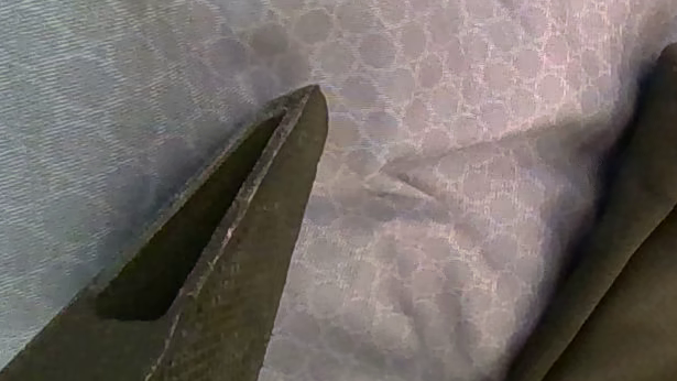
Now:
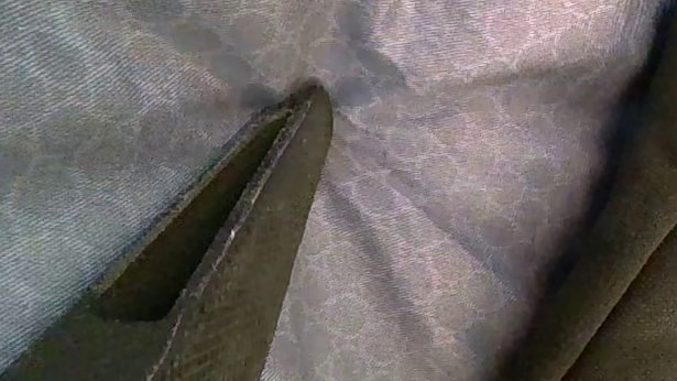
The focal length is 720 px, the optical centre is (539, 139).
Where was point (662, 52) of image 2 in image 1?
[641, 107]
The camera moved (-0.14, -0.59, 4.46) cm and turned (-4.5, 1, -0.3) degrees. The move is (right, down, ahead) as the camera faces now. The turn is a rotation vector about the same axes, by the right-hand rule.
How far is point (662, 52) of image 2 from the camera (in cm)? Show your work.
Match in image 1: (641, 107)
Lens distortion: small
Without the rotation = (641, 107) rotated by (4.5, -1, 0.3) degrees = (629, 51)
Parallax in x = 629 - 662 = -33 px
Pixels from centre = 629 - 539 = 90 px
Depth = (focal length · move right - pixels from centre · move ahead) / parallax = (720 · (-0.14) - 90 · 4.46) / (-33) = (-100.8 - 401.4) / (-33) = -502.2 / (-33) = 15.2 cm
